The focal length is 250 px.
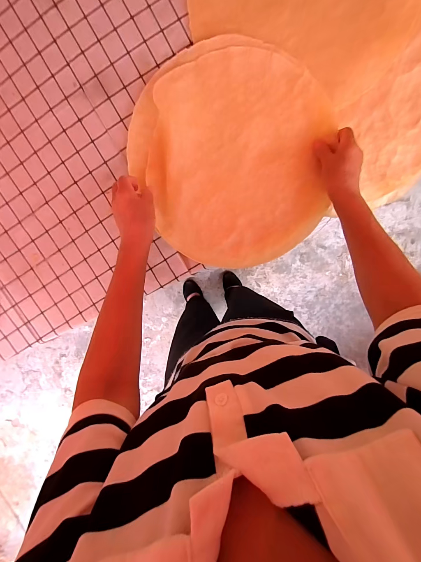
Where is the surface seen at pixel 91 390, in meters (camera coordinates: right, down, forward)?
(-0.140, 0.128, 0.294)

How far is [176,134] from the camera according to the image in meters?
0.42

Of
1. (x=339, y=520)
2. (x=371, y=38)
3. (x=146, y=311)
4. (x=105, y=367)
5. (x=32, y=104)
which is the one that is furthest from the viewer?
(x=146, y=311)

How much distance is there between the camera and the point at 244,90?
423 millimetres

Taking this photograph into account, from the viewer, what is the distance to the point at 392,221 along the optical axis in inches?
46.12

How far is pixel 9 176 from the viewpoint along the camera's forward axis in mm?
465

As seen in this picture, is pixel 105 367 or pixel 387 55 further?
pixel 387 55

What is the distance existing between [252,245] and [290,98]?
0.25m

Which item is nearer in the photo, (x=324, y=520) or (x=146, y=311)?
(x=324, y=520)

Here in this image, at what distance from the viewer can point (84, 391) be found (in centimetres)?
29.6

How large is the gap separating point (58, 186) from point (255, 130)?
0.38 m

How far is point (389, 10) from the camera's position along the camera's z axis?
384 millimetres

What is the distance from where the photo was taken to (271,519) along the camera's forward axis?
0.15m

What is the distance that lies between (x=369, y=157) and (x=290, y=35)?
0.24 meters

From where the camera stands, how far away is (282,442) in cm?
15.8

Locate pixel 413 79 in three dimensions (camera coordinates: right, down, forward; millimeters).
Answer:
(337, -334, 415)

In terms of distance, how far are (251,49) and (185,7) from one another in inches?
5.26

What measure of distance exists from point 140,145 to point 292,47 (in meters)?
0.30

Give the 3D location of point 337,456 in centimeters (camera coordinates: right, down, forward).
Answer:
(7.5, 10.5, 14.9)

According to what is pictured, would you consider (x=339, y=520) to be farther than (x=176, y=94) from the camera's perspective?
No

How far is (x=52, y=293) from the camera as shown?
503 mm

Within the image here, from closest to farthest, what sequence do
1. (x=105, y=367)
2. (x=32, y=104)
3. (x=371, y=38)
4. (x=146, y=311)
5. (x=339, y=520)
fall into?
(x=339, y=520) < (x=105, y=367) < (x=371, y=38) < (x=32, y=104) < (x=146, y=311)

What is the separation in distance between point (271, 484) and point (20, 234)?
0.56 meters
